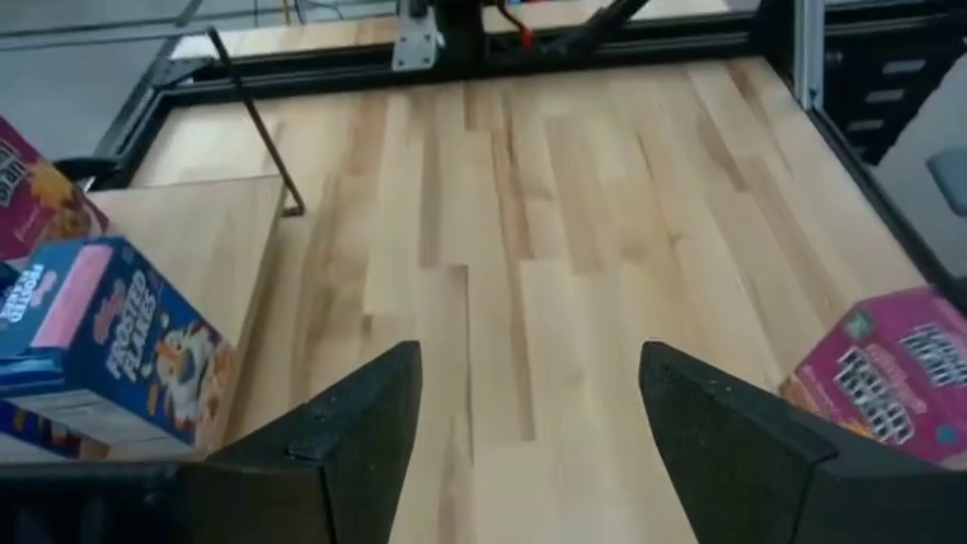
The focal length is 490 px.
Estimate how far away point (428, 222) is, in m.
0.454
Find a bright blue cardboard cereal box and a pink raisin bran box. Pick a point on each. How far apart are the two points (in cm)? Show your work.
Bright blue cardboard cereal box: pixel (115, 360), depth ~ 22.4 cm
Pink raisin bran box: pixel (878, 380), depth ~ 23.7 cm
Offset across the image ~ 36.4 cm
Depth offset = 23.7 - 22.4 = 1.3 cm
Straight-line distance = sqrt(offset across the image**2 + depth offset**2) = sqrt(36.4**2 + 1.3**2) = 36.4 cm
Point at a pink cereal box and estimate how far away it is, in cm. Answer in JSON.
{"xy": [49, 212], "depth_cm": 36.0}
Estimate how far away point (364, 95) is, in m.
0.583
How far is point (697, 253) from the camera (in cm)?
41.2
